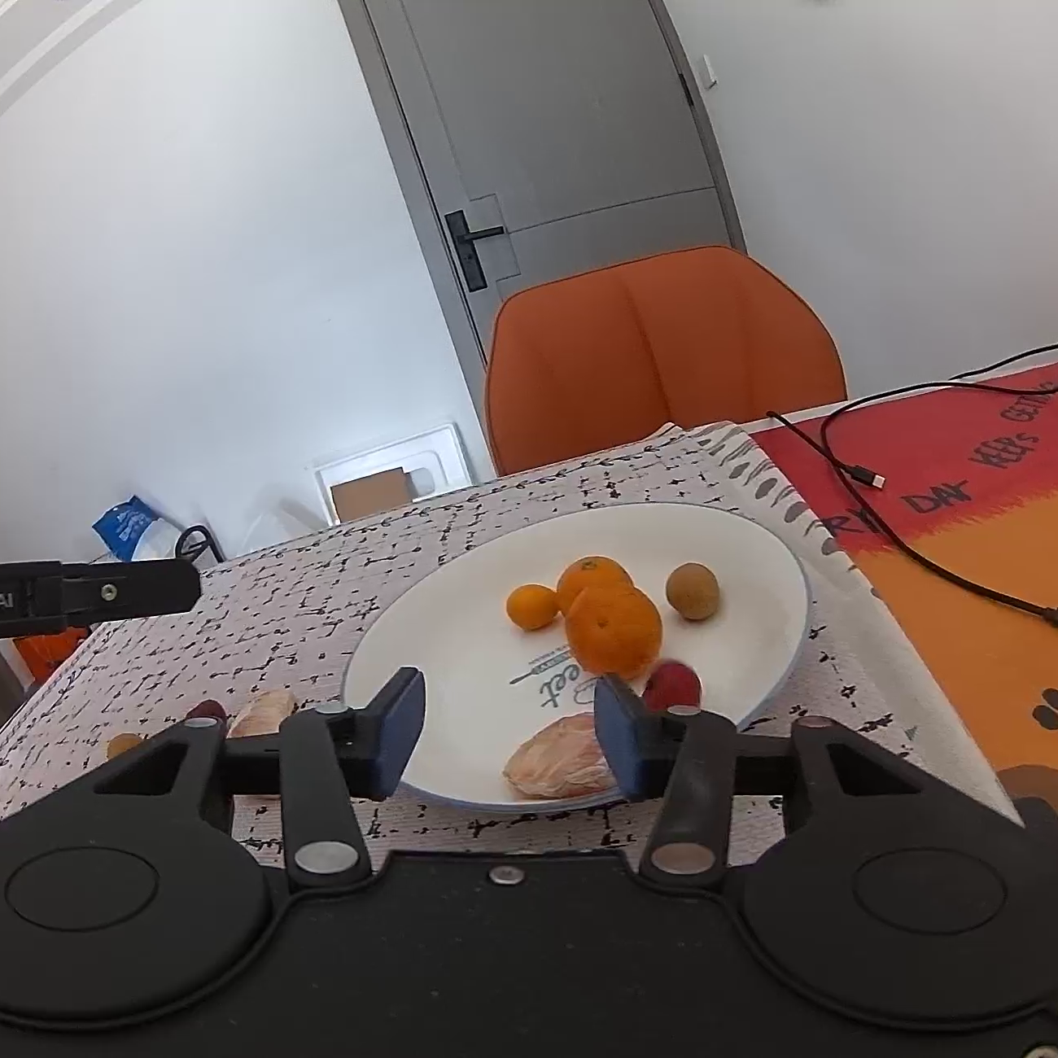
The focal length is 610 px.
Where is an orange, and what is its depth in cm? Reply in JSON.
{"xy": [613, 622], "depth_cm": 24.2}
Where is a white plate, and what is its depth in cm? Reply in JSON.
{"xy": [500, 681], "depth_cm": 28.4}
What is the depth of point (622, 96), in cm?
134.3
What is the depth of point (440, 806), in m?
0.226
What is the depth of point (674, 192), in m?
1.456
